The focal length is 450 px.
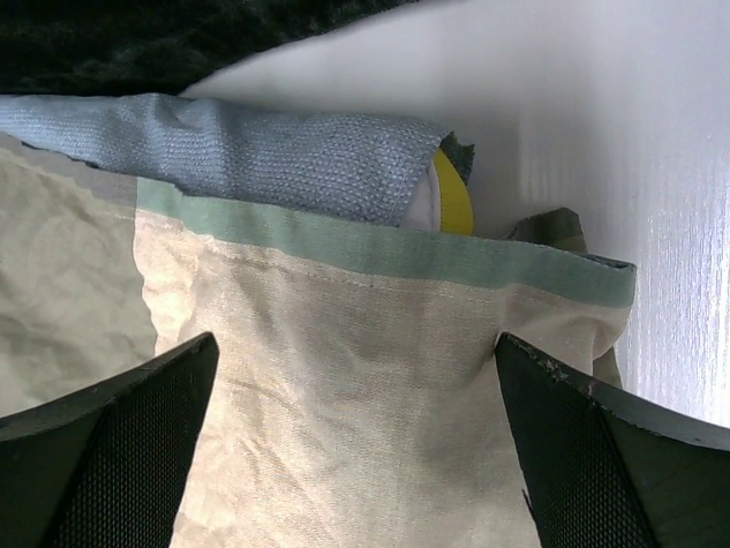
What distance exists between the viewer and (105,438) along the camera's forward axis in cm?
8.1

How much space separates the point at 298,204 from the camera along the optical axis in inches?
6.86

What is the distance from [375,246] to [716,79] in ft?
0.506

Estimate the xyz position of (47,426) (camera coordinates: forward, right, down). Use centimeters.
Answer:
(7.0, -5.0, 2.4)

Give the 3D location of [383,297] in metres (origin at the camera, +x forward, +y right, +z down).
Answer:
(0.144, 0.006, 0.007)

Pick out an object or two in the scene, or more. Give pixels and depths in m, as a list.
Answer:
- pillow [451, 196]: 0.177 m

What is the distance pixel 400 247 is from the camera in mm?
139

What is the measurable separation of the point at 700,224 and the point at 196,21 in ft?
0.848

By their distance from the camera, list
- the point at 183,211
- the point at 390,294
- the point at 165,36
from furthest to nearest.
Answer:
1. the point at 165,36
2. the point at 183,211
3. the point at 390,294

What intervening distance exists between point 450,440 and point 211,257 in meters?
0.110

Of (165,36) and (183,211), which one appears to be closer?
(183,211)

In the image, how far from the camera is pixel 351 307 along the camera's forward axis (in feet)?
0.486

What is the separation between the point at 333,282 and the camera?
149 millimetres

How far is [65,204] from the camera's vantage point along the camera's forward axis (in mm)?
264

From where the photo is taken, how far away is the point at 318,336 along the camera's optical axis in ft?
0.505

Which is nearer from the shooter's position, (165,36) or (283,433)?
(283,433)

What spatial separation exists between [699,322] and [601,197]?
0.218 feet

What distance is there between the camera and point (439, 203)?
0.547ft
